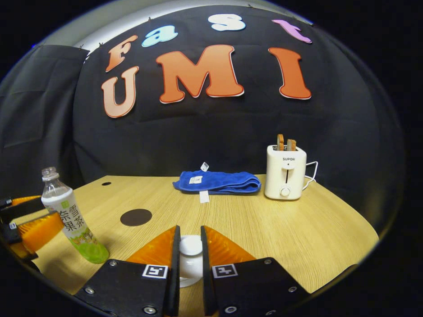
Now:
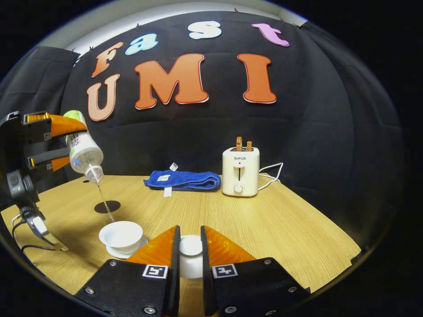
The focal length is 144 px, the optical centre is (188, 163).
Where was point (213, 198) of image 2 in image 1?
[256, 202]
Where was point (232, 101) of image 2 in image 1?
[268, 96]
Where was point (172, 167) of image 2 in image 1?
[203, 167]
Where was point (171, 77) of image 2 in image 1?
[200, 68]
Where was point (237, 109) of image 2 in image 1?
[273, 105]
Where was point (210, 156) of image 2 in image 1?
[245, 154]
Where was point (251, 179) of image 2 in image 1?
[298, 181]
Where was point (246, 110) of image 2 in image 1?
[282, 106]
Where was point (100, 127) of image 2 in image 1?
[119, 124]
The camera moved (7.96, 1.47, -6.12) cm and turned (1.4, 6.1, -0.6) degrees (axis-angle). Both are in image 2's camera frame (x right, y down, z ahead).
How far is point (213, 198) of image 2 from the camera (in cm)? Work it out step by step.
In image 1: (256, 202)
Lens distortion: too large to triangulate
Depth by eye ≈ 45.1 cm
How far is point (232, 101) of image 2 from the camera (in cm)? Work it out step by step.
In image 1: (268, 96)
Lens distortion: too large to triangulate
Depth by eye ≈ 53.8 cm
